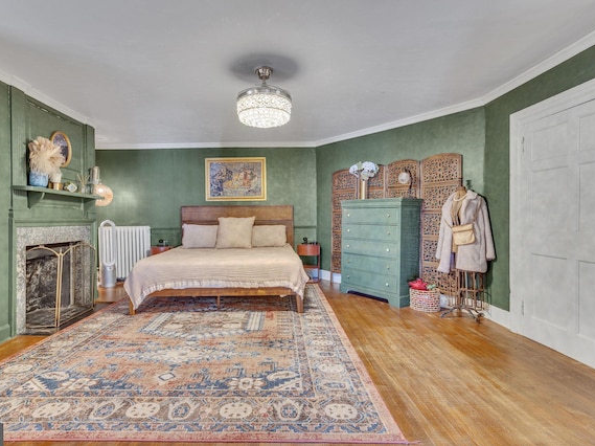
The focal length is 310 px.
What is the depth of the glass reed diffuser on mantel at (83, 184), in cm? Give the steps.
Edges: (81, 172), (84, 193)
True span ≈ 28.9 cm
Span in pixels = √((84 − 81)² + (193 − 172)²) = 21 px
Distance = focal length × true span ÷ span in pixels = 310 × 28.9 ÷ 21 = 426.6 cm
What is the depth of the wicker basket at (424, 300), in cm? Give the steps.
Edges: (409, 300), (440, 300)
True span ≈ 38.0 cm
Span in pixels = 440 − 409 = 31 px
Distance = focal length × true span ÷ span in pixels = 310 × 38.0 ÷ 31 = 380.0 cm
